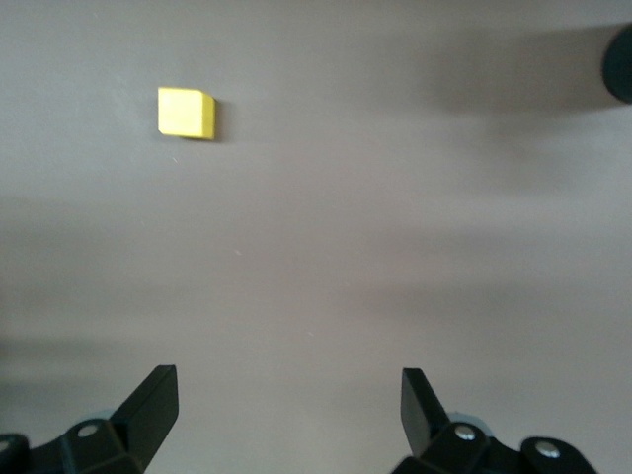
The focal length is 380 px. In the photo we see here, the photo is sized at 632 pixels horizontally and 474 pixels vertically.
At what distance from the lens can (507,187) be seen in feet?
1.609

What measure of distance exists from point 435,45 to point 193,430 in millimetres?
628

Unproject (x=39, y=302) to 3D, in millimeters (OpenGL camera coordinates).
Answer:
(-391, -90, -530)

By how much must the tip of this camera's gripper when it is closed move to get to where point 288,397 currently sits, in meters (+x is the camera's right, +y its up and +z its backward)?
(-0.033, -0.173, -0.394)

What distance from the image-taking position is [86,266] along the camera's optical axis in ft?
1.703

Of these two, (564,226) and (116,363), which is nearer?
(564,226)

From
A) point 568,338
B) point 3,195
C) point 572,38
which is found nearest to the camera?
point 572,38

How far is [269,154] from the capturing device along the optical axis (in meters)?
0.485

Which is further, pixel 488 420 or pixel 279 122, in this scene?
pixel 488 420

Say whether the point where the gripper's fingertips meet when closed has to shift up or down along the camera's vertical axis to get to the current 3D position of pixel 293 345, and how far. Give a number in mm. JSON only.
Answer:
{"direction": "down", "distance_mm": 91}

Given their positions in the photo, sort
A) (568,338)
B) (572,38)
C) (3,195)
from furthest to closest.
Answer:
(568,338)
(3,195)
(572,38)

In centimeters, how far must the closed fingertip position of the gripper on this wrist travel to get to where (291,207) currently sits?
35.1

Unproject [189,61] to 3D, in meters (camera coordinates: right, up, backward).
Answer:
(-0.158, 0.216, -0.463)

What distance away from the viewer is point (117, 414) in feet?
0.379

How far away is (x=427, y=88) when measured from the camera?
1.530 feet

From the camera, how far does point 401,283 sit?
51.9cm

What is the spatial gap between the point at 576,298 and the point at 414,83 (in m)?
0.366

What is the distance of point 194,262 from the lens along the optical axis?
51.6 cm

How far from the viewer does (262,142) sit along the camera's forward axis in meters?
0.482

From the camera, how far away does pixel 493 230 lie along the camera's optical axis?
503 mm

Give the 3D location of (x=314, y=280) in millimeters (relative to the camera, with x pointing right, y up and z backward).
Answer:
(-5, -57, -519)

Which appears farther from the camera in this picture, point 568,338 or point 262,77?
point 568,338

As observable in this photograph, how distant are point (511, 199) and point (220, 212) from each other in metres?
0.379

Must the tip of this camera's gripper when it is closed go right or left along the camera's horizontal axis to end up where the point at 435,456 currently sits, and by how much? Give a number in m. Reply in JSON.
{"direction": "right", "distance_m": 0.040}

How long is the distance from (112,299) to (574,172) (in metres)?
0.640

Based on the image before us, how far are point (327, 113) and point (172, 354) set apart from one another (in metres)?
0.396

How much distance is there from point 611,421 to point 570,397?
7.5 cm
